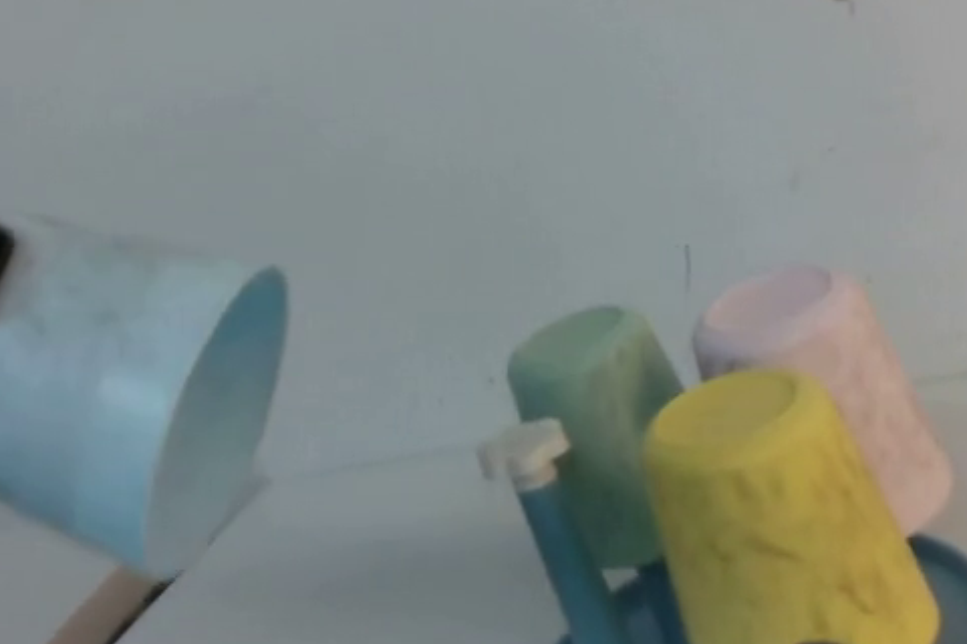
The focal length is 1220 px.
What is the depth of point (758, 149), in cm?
59.3
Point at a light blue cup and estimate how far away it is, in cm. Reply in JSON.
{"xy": [103, 405], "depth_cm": 25.4}
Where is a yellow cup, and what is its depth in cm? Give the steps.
Pixel: (788, 556)
Opposite edges: (668, 567), (887, 506)
Size in pixels = √((887 - 668)² + (567 - 506)²) = 227 px
Actual size ≈ 6.7 cm
Distance = focal length × actual size / size in pixels = 1220 × 6.7 / 227 = 36.0 cm
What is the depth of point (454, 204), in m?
0.688
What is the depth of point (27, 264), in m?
0.264
